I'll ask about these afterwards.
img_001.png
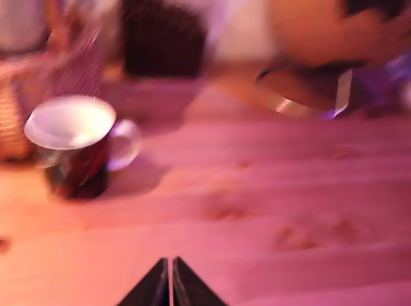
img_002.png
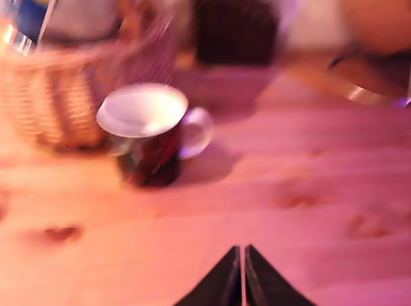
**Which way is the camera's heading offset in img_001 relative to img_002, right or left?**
right

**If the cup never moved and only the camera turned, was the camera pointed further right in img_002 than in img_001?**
no

